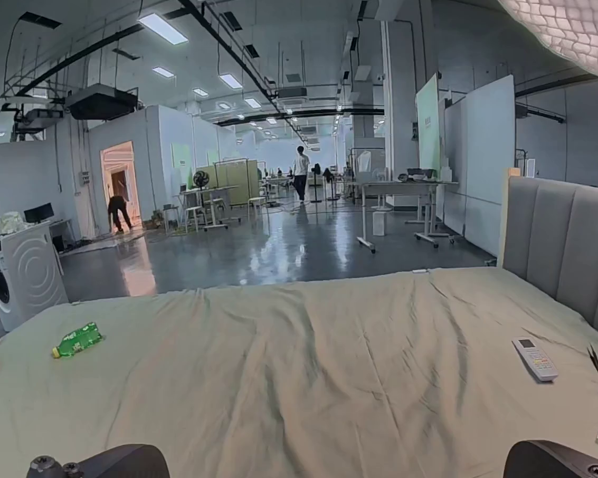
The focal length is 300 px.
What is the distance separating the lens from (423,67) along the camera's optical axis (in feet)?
17.075

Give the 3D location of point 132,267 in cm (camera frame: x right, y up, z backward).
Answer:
(-231.2, -29.5, -379.3)

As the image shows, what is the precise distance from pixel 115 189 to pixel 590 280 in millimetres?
8412

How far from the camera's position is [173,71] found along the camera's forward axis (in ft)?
21.449

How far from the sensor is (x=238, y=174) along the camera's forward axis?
22.381ft

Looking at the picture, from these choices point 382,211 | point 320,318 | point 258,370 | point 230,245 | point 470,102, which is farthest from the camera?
point 230,245

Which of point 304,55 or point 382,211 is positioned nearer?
point 382,211

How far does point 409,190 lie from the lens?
319.0 centimetres

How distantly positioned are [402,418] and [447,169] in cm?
363.1

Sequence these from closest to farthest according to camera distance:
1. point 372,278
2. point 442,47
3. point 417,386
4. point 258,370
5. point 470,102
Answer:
1. point 417,386
2. point 258,370
3. point 372,278
4. point 470,102
5. point 442,47

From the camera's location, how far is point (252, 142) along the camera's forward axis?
283.95 inches

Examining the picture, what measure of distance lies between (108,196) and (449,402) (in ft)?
26.932

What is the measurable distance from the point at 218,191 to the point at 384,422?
249.15 inches

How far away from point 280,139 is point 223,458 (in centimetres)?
738.8

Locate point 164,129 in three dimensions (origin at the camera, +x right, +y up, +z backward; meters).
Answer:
(-3.220, 2.726, -6.628)

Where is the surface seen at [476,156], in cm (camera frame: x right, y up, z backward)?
(188.5, 99.0, -286.0)

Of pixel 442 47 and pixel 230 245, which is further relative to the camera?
pixel 442 47

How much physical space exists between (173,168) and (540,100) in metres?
9.978

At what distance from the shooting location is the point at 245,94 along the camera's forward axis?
7278 mm

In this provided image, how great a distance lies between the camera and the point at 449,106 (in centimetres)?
353.9

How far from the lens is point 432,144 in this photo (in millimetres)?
3674

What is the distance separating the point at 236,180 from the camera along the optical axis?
6812mm

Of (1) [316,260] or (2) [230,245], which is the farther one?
(2) [230,245]
